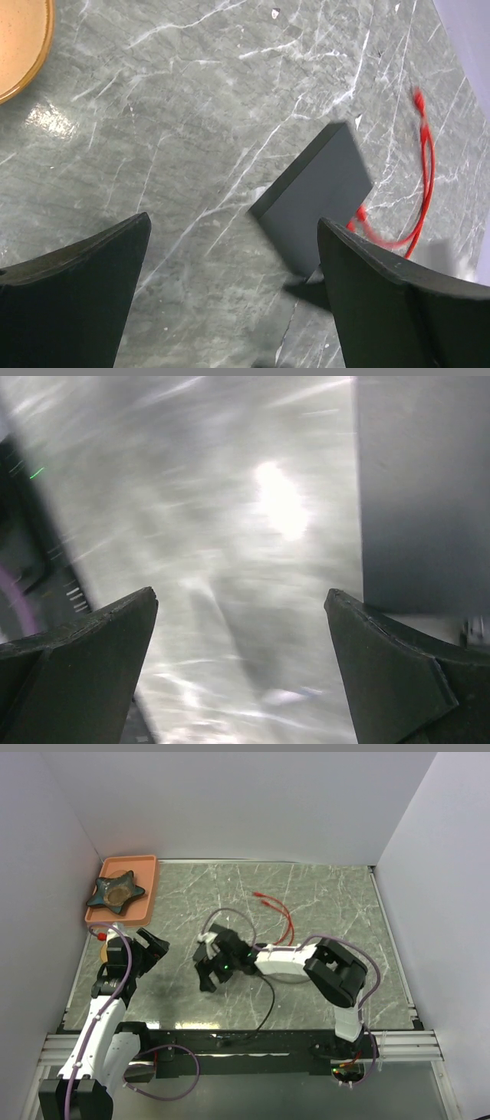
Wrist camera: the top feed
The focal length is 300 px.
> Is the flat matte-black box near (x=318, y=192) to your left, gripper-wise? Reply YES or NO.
NO
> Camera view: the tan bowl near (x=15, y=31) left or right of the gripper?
left
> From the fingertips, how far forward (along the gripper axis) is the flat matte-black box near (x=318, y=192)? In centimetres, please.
12.7 centimetres
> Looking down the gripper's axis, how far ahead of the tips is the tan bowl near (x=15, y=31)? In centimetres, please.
5.7 centimetres
